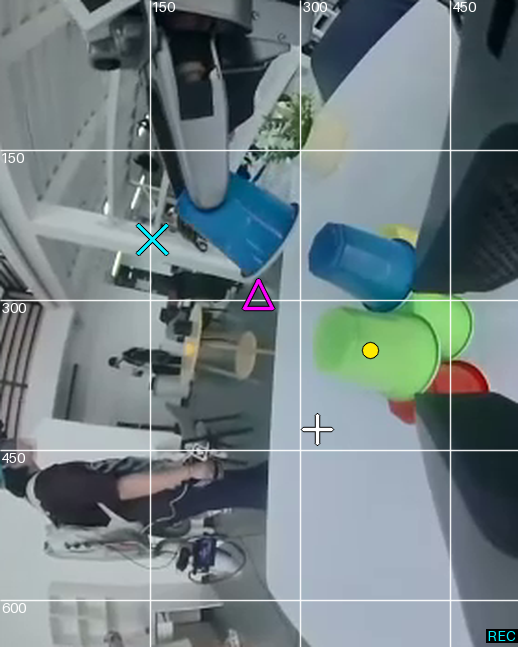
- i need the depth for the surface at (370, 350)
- About 181 mm.
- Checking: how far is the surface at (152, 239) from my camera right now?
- About 3137 mm.
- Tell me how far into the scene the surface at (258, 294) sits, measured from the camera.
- About 3452 mm.
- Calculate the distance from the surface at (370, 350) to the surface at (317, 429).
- About 311 mm.
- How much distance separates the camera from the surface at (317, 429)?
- About 446 mm.
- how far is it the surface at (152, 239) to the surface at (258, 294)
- About 1406 mm.
